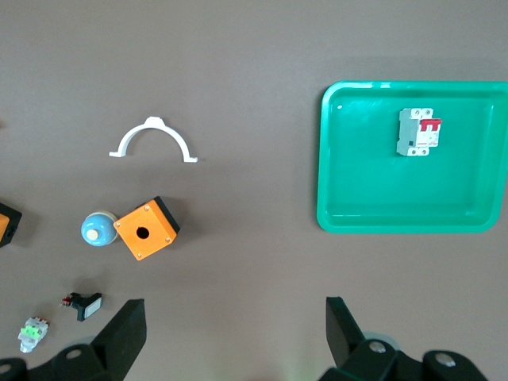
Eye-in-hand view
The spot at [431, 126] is 6.8cm above the table.
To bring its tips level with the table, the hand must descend 40.4cm.
